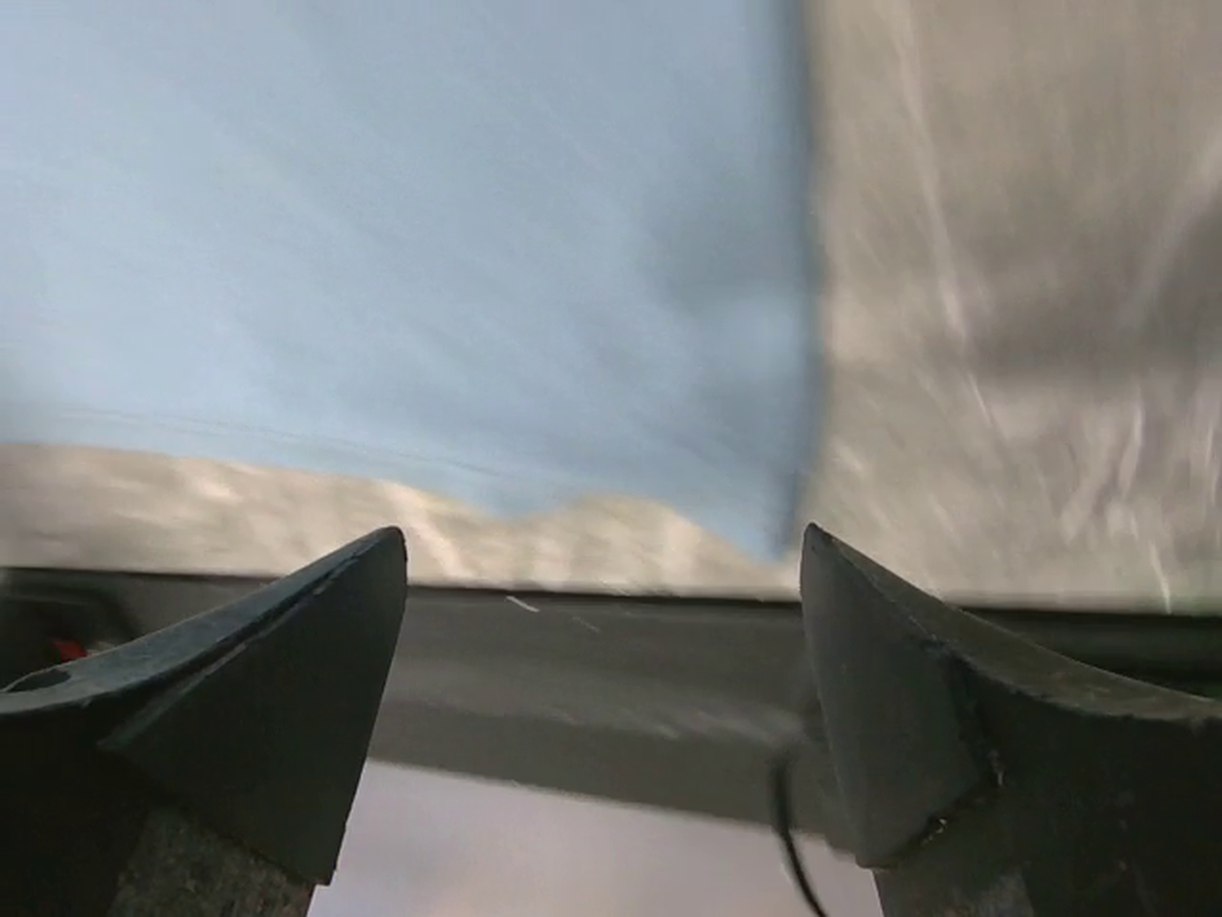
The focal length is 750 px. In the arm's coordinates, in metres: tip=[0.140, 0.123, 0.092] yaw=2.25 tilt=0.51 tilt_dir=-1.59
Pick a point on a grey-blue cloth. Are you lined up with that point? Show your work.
Grey-blue cloth: at (468, 249)
Going straight down, the gripper lands at: (721, 384)
Error right in the picture ≈ -0.077 m
Error up in the picture ≈ 0.030 m
Picture right, in the arm's axes = (cos(yaw), sin(yaw)) = (cos(2.25), sin(2.25)) = (-0.628, 0.778)
Picture up, in the arm's axes = (-sin(yaw), cos(yaw)) = (-0.778, -0.628)
Move = error right · picture right + error up · picture up = -0.077 · (-0.628, 0.778) + 0.030 · (-0.778, -0.628) = (0.025, -0.079) m
New position = tip + move = (0.140, 0.123) + (0.025, -0.079) = (0.165, 0.044) m
Distance to move = √(0.025² + (-0.079)²) = 0.083 m
Lined up (within 0.02 m)? 0.083 ≥ 0.02, so no
